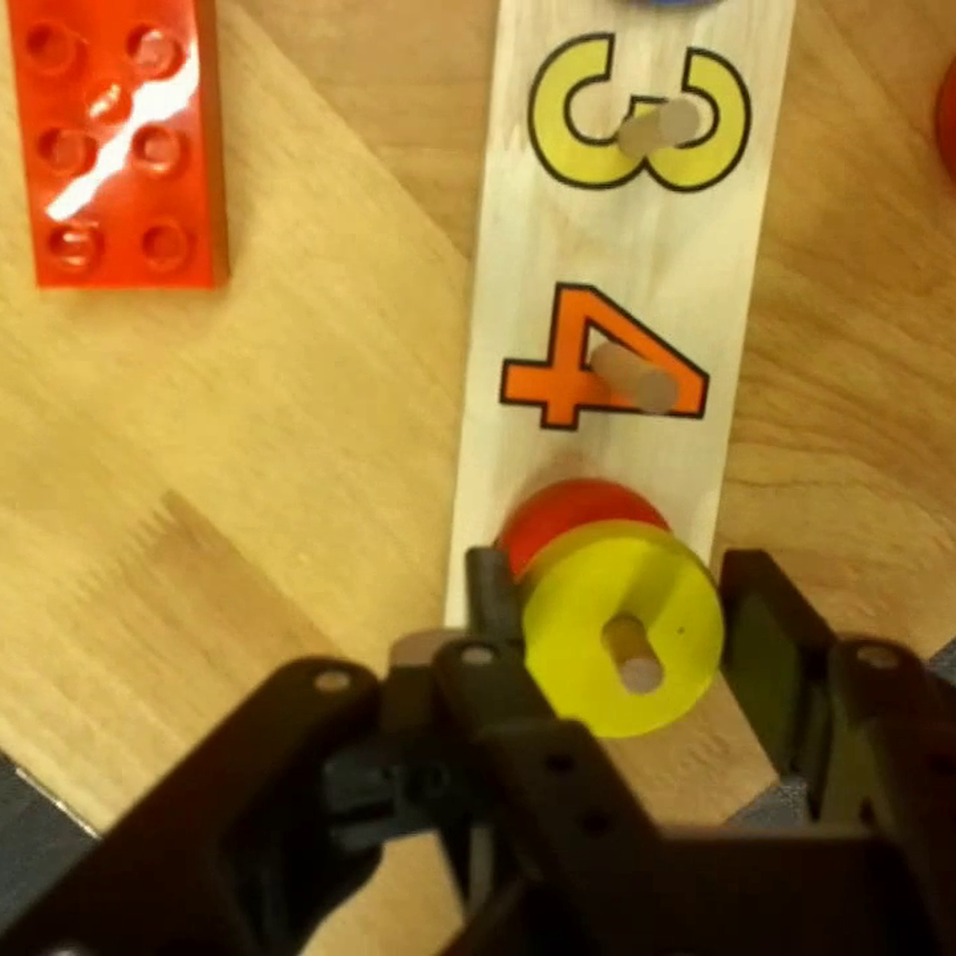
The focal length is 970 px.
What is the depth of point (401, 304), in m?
0.196
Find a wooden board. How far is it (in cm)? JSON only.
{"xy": [615, 234], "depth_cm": 19.2}
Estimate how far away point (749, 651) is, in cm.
15.5
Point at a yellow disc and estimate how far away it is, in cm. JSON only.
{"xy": [615, 575], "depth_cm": 16.4}
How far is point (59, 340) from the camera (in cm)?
19.4
